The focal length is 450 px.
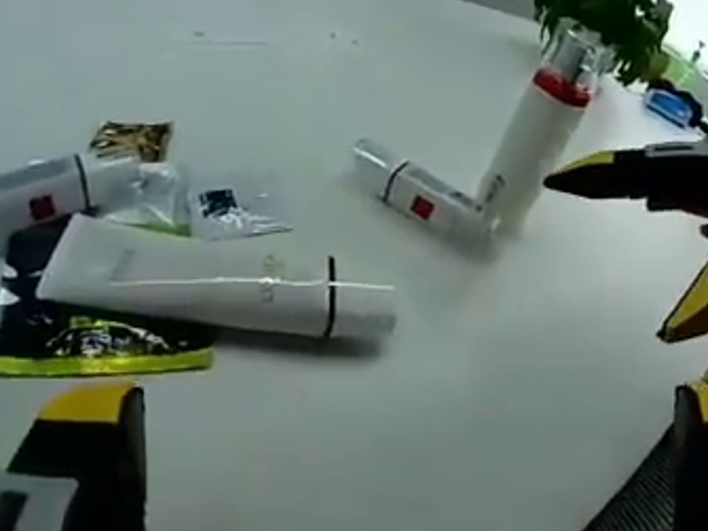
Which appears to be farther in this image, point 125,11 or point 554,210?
point 125,11

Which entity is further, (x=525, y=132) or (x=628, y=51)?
(x=628, y=51)

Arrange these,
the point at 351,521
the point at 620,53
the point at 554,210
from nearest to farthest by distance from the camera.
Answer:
the point at 351,521, the point at 554,210, the point at 620,53

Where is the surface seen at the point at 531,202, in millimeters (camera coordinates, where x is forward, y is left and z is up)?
(329, -139, 48)

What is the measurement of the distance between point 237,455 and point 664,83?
55.48 inches

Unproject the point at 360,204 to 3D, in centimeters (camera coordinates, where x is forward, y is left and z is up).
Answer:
(33.1, -0.5, 4.5)

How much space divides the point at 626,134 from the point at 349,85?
1.807 feet

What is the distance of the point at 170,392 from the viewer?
0.633ft

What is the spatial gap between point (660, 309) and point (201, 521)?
1.247 ft

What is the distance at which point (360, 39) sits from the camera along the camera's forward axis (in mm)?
619

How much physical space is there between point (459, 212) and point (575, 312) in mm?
116

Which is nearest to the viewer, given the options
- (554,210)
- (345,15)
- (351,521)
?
(351,521)

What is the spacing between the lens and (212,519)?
0.518 ft

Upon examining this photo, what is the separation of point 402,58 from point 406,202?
0.384 m

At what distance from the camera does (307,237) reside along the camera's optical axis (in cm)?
29.1

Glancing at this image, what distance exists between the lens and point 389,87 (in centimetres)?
50.7

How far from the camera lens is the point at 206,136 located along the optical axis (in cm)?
33.8

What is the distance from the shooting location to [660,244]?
0.415m

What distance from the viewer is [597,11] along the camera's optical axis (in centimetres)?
71.9

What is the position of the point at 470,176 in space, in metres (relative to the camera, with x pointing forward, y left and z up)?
(0.403, -0.109, 0.082)

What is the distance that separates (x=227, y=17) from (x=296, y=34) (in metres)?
0.108

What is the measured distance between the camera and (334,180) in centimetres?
34.2

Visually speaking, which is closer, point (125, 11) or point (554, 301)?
point (554, 301)
